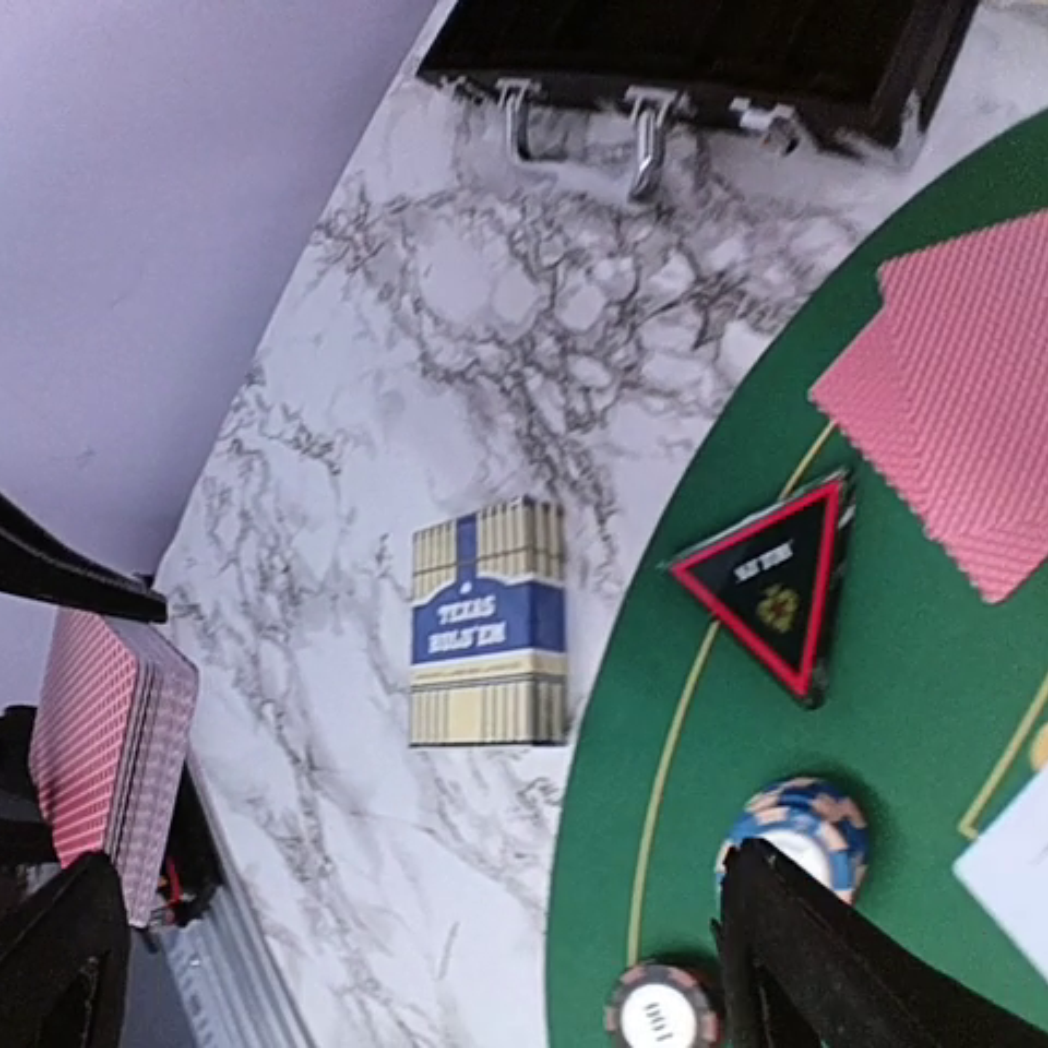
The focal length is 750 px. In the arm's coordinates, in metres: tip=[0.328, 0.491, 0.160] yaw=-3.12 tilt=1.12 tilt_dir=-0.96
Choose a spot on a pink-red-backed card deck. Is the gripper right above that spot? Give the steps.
Pink-red-backed card deck: at (977, 391)
Spot straight below the gripper: (806, 827)
Gap right in the picture: about 0.075 m
Gap up in the picture: about 0.107 m
Picture right, in the arm's axes = (cos(yaw), sin(yaw)) = (cos(-3.12), sin(-3.12)) = (-1.000, -0.022)
Picture up, in the arm's axes = (-sin(yaw), cos(yaw)) = (0.022, -1.000)
Move = gap right * picture right + gap up * picture up = 0.075 * (-1.000, -0.022) + 0.107 * (0.022, -1.000) = (-0.073, -0.109) m
New position = tip + move = (0.328, 0.491) + (-0.073, -0.109) = (0.255, 0.382) m
Length of the move = sqrt((-0.073)^2 + (-0.109)^2) = 0.131 m
Lined up (within 0.02 m)? 0.131 >= 0.02, so no
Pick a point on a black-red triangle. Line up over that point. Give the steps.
Black-red triangle: at (769, 573)
Spot straight below the gripper: (806, 827)
Gap right in the picture: about 0.002 m
Gap up in the picture: about 0.074 m
Picture right, in the arm's axes = (cos(yaw), sin(yaw)) = (cos(-3.12), sin(-3.12)) = (-1.000, -0.022)
Picture up, in the arm's axes = (-sin(yaw), cos(yaw)) = (0.022, -1.000)
Move = gap right * picture right + gap up * picture up = 0.002 * (-1.000, -0.022) + 0.074 * (0.022, -1.000) = (0.000, -0.074) m
New position = tip + move = (0.328, 0.491) + (0.000, -0.074) = (0.328, 0.417) m
Length of the move = sqrt(0.000^2 + (-0.074)^2) = 0.074 m
Lined up before the move (within 0.02 m)? 0.074 >= 0.02, so no
